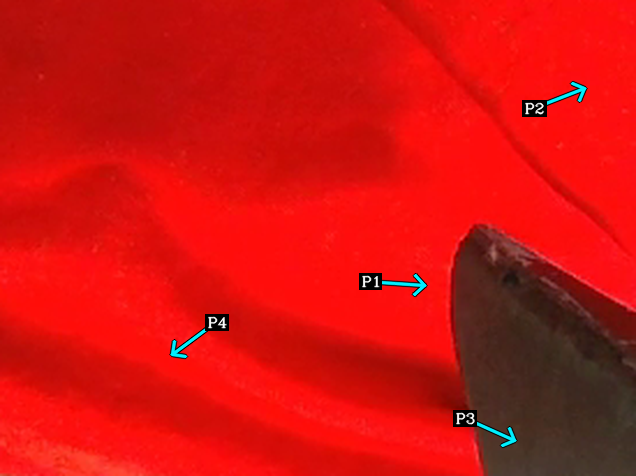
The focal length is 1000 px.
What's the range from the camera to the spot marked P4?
174 mm
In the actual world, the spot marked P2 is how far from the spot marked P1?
43 mm
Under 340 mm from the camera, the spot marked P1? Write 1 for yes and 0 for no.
1
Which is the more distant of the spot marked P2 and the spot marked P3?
The spot marked P2
